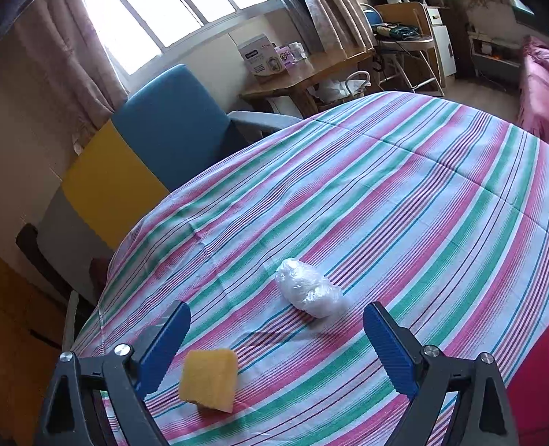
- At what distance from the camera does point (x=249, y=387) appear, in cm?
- 17.9 centimeters
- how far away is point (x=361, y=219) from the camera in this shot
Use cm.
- 24.8 centimeters
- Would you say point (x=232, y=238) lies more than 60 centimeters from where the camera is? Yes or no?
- no
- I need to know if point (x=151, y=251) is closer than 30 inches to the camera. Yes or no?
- yes
